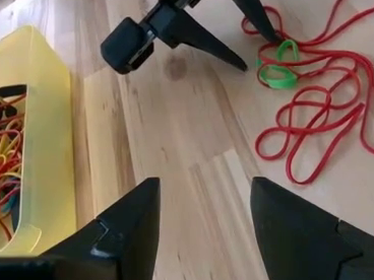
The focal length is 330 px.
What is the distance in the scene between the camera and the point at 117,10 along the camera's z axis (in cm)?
40.9

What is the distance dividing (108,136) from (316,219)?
10.13 inches

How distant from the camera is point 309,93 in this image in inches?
9.48

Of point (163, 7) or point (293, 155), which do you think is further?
point (163, 7)

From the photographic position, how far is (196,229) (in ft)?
0.746

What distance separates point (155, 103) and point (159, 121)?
0.021 m

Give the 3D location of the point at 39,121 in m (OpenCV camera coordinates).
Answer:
(-0.127, -0.016, 0.282)

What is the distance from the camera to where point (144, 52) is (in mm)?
269

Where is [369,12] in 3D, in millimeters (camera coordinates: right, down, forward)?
(140, -98, 252)

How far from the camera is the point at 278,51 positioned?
26.8cm

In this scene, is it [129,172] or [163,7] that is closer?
[163,7]

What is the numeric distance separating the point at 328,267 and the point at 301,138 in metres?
0.174

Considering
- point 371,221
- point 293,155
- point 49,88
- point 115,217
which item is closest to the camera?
point 115,217

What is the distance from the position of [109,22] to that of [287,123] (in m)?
0.273

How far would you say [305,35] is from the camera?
267 mm

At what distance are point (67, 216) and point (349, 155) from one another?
21.6 centimetres

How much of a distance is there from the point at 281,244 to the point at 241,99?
0.193m

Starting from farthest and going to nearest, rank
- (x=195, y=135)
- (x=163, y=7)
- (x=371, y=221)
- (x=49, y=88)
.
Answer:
(x=49, y=88), (x=195, y=135), (x=163, y=7), (x=371, y=221)

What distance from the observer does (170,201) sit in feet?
0.811

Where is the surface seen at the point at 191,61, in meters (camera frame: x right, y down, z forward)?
(0.004, -0.074, 0.309)

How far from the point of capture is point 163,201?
0.818 ft

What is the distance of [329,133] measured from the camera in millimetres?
220

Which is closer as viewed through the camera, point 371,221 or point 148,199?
point 148,199
